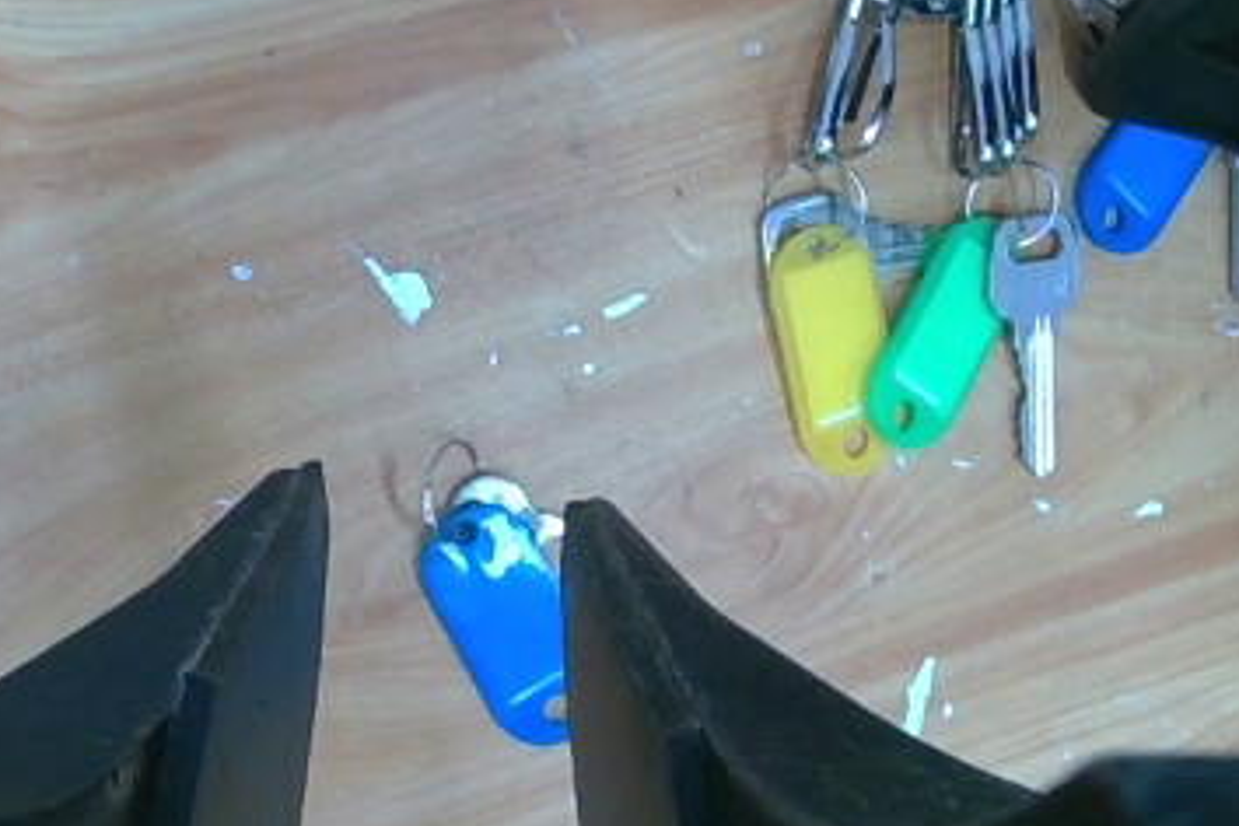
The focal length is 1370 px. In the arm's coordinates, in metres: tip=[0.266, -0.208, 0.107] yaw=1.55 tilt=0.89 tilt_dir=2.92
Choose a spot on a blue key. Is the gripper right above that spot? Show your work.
Blue key: at (484, 572)
Going straight down, the gripper lands at: (315, 448)
Error right in the picture ≈ 0.031 m
Error up in the picture ≈ -0.021 m
Picture right, in the arm's axes = (cos(yaw), sin(yaw)) = (cos(1.55), sin(1.55)) = (0.021, 1.000)
Picture up, in the arm's axes = (-sin(yaw), cos(yaw)) = (-1.000, 0.021)
Move = error right × picture right + error up × picture up = 0.031 × (0.021, 1.000) + (-0.021) × (-1.000, 0.021) = (0.022, 0.031) m
New position = tip + move = (0.266, -0.208) + (0.022, 0.031) = (0.288, -0.177) m
Distance to move = √(0.022² + 0.031²) = 0.038 m
Lined up (within 0.02 m)? 0.038 ≥ 0.02, so no
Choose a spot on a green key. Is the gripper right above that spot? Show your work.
Green key: at (946, 337)
Going straight down, the gripper lands at: (315, 448)
Error right in the picture ≈ 0.122 m
Error up in the picture ≈ 0.023 m
Picture right, in the arm's axes = (cos(yaw), sin(yaw)) = (cos(1.55), sin(1.55)) = (0.021, 1.000)
Picture up, in the arm's axes = (-sin(yaw), cos(yaw)) = (-1.000, 0.021)
Move = error right × picture right + error up × picture up = 0.122 × (0.021, 1.000) + 0.023 × (-1.000, 0.021) = (-0.020, 0.122) m
New position = tip + move = (0.266, -0.208) + (-0.020, 0.122) = (0.246, -0.086) m
Distance to move = √((-0.020)² + 0.122²) = 0.124 m
Lined up (within 0.02 m)? 0.124 ≥ 0.02, so no
